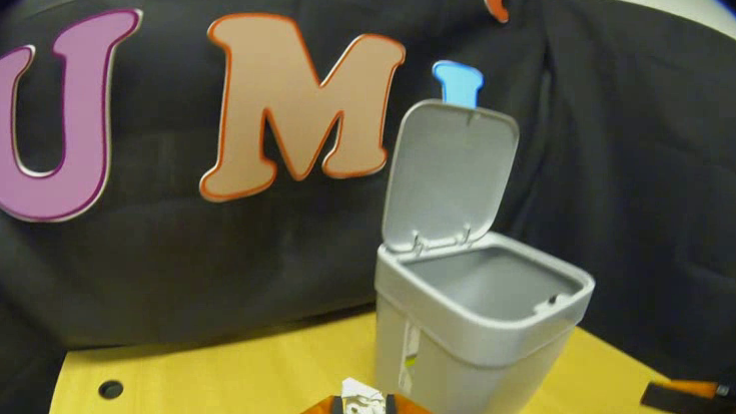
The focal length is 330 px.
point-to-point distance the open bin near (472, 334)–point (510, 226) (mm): 680
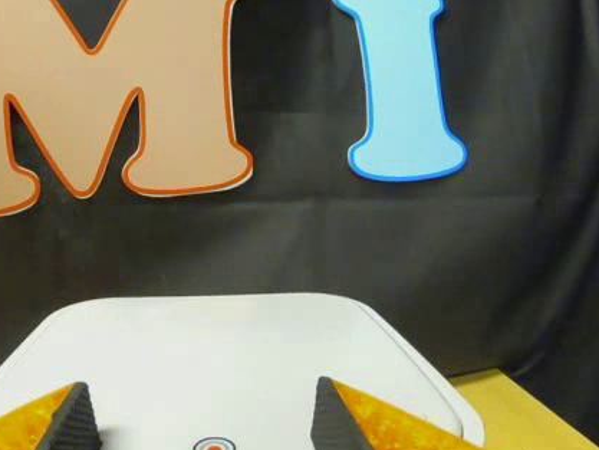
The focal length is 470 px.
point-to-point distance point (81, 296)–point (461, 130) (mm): 510
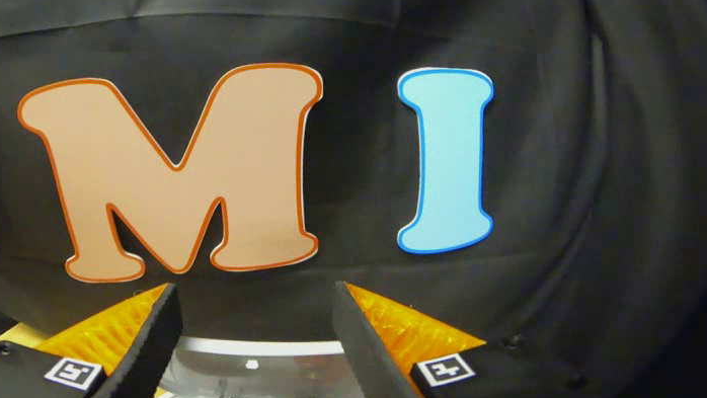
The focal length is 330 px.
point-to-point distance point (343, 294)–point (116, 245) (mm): 319
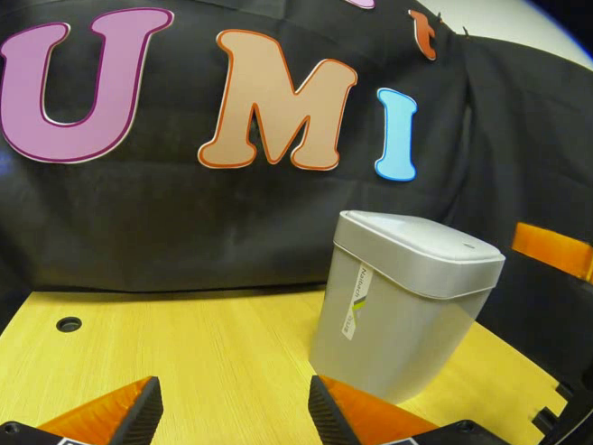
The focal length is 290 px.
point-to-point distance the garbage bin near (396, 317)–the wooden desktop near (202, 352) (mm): 328
